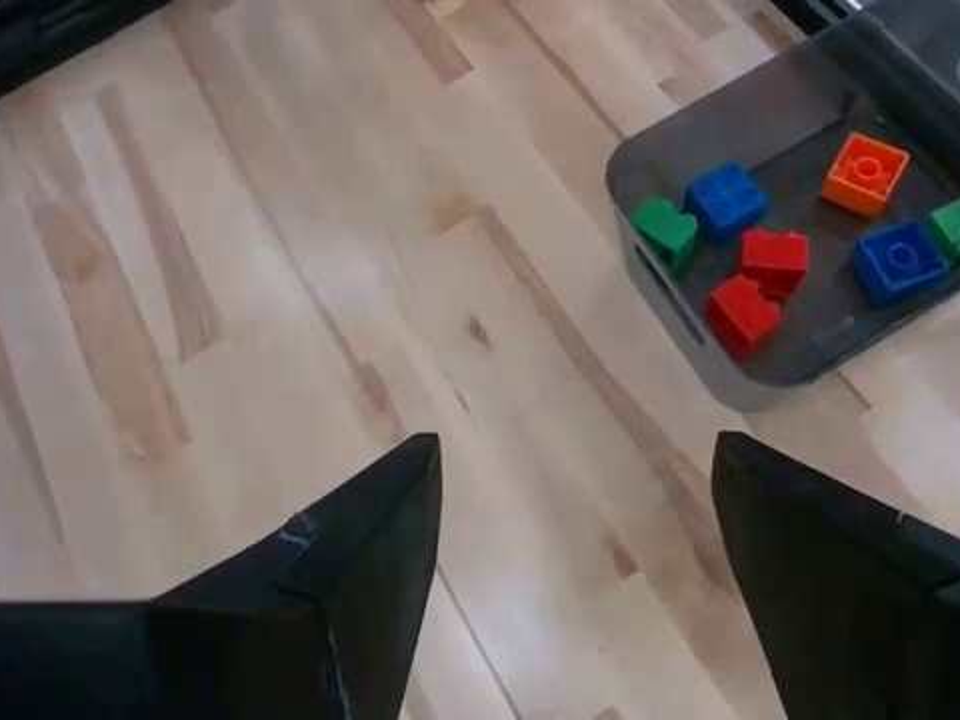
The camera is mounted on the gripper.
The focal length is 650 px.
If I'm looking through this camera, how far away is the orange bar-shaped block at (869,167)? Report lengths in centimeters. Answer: 35 cm
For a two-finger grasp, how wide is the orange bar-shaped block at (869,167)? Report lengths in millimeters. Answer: 32 mm
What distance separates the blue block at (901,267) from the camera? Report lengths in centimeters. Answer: 32 cm
